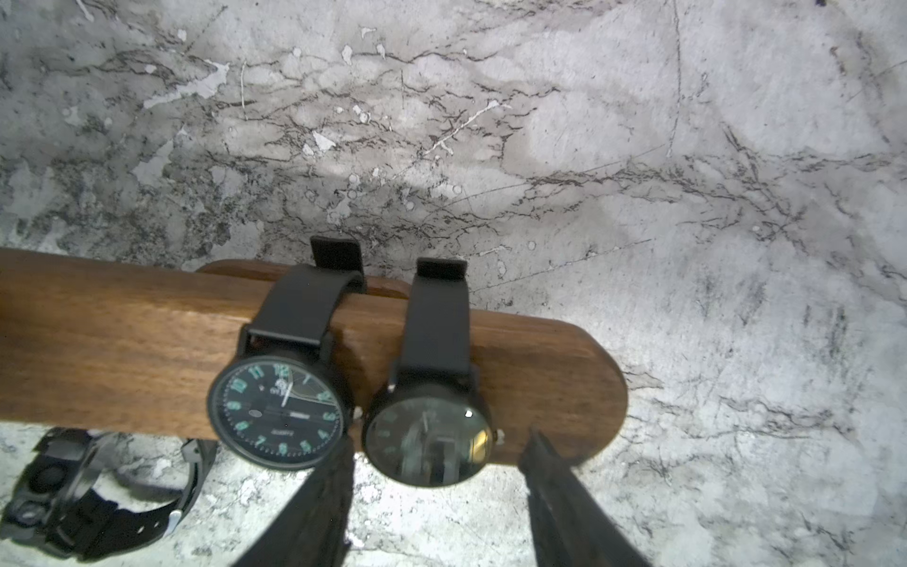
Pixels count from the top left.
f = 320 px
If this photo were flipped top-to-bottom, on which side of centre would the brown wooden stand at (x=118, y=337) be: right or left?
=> left
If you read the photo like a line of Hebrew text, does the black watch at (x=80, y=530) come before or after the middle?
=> after
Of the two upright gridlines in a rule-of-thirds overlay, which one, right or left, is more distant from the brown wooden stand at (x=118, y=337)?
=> right
